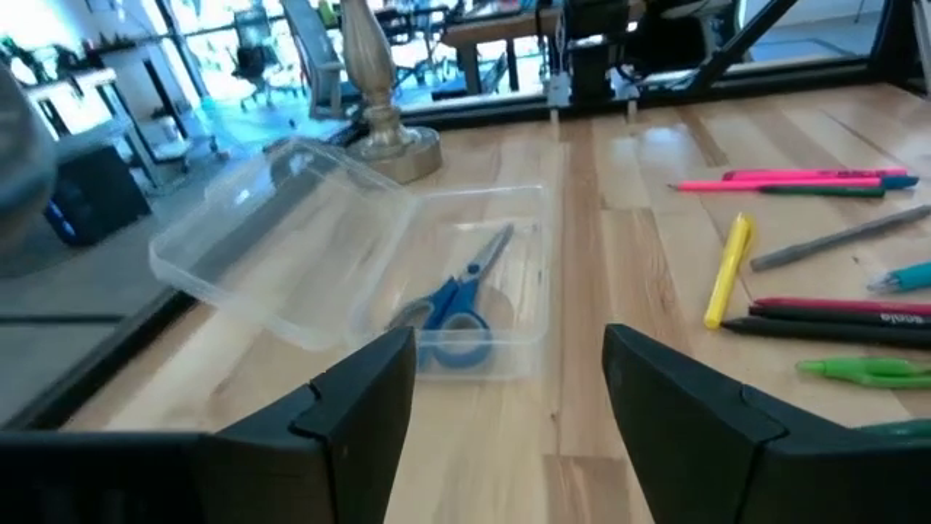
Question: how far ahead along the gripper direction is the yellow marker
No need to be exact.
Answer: About 0.25 m.

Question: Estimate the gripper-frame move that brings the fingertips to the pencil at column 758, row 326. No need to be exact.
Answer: Right: 0.16 m / down: 0.07 m / forward: 0.15 m.

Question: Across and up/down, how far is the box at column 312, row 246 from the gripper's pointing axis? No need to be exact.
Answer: Left: 0.17 m / down: 0.09 m.

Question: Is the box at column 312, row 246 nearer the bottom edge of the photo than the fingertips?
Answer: No.

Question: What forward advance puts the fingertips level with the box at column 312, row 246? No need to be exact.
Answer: About 0.36 m.

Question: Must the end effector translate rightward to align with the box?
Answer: No.

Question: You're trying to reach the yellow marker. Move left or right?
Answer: Right.

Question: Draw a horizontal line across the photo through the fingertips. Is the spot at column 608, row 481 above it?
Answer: No.

